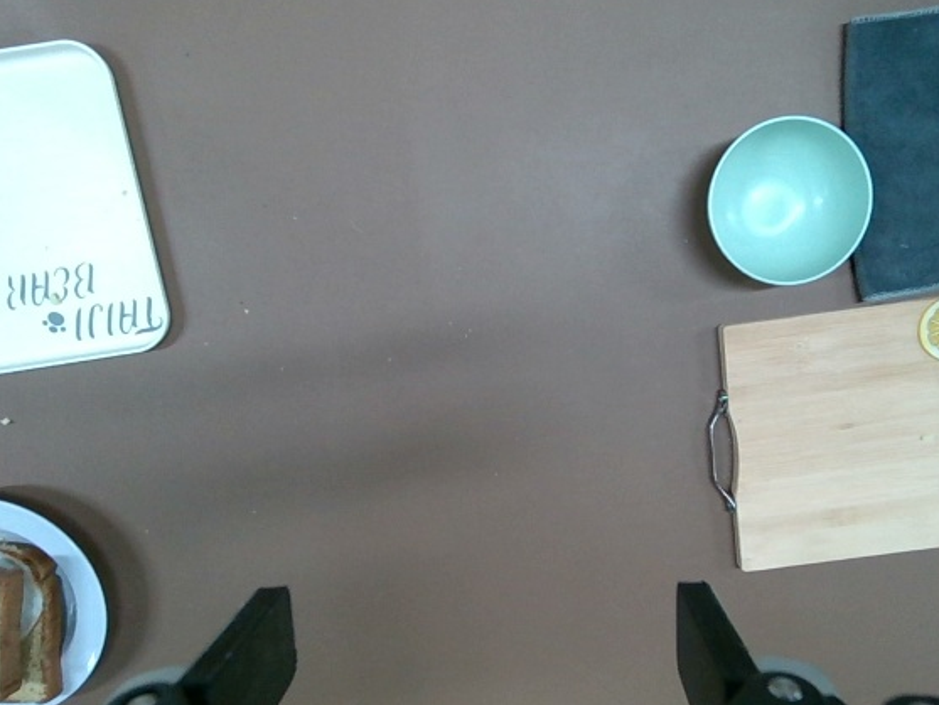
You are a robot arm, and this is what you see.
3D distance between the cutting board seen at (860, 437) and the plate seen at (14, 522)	777 mm
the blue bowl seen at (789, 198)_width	130 mm
